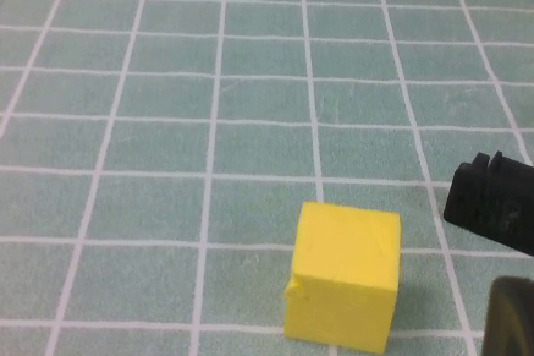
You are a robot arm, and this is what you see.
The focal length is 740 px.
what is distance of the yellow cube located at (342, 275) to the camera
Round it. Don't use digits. Nine inches
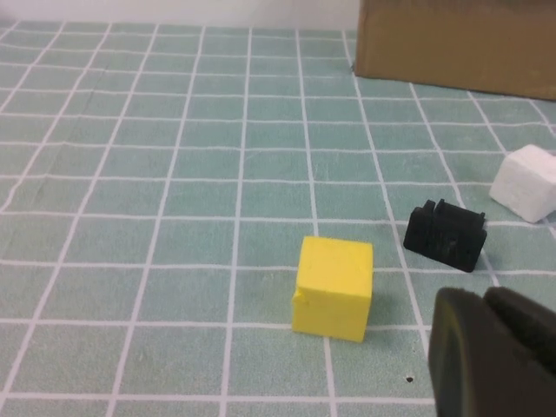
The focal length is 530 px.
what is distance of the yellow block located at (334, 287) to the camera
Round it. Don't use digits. Nine inches
